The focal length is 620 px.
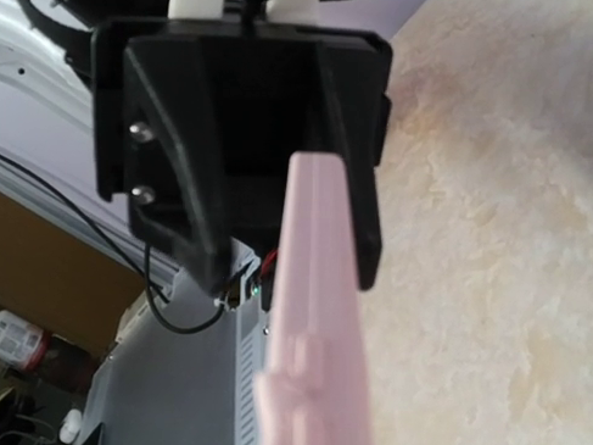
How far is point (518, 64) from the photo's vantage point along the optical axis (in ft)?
1.485

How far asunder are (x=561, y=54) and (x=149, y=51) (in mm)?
342

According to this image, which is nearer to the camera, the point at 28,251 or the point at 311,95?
the point at 311,95

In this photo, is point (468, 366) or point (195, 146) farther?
point (468, 366)

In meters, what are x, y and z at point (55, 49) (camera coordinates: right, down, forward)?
(-0.136, -0.098, 0.332)

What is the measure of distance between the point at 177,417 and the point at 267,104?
0.492 metres

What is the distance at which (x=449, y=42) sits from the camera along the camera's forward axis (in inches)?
22.61

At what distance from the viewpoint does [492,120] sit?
0.441 m

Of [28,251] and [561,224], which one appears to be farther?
[28,251]

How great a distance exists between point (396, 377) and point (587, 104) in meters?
0.208

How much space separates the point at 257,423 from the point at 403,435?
0.545 ft

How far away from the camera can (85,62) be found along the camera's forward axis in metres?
0.323

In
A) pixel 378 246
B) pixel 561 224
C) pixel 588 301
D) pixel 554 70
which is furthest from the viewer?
pixel 554 70

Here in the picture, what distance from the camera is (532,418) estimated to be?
273 mm

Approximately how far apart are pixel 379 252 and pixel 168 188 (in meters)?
0.076

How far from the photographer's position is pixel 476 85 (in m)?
0.487

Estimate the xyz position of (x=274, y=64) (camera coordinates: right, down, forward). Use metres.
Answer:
(-0.007, -0.048, 0.187)

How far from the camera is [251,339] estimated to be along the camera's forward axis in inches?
22.27

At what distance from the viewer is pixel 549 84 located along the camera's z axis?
15.91 inches

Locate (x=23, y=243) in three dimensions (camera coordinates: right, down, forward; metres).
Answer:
(-0.765, 0.056, 1.663)

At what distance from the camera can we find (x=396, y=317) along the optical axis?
41.0cm

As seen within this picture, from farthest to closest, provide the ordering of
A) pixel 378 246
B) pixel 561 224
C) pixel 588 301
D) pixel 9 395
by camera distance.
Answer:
pixel 9 395, pixel 561 224, pixel 588 301, pixel 378 246

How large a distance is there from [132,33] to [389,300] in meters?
0.290
